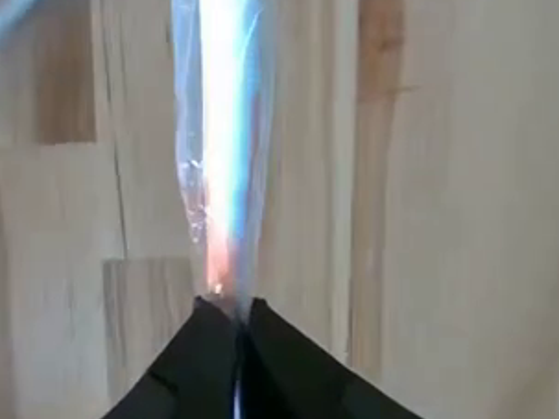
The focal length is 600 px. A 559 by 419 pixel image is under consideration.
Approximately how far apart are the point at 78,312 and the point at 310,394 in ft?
0.46

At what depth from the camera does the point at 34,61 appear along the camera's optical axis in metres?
0.18

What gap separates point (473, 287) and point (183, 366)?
0.17m

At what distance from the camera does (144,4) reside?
182 millimetres

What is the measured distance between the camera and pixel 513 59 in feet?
0.72

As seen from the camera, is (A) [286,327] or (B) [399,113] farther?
(B) [399,113]

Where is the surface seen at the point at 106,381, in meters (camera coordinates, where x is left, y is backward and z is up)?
(0.060, -0.198, -0.059)

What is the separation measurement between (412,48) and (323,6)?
0.109 feet

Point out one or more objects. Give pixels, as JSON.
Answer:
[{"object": "pink-orange handle", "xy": [218, 98]}]

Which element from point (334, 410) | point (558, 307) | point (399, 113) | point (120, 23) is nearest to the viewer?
point (334, 410)

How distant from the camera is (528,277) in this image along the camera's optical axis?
23.5cm

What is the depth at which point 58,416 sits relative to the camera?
0.20 meters

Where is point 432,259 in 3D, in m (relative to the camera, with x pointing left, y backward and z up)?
(-0.053, -0.223, -0.018)

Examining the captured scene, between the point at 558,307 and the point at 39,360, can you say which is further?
the point at 558,307

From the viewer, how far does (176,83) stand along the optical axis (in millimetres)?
190

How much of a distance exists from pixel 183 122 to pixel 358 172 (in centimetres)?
6.2

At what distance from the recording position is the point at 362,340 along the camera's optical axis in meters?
0.22

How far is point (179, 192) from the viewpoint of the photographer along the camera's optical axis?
19.5 centimetres
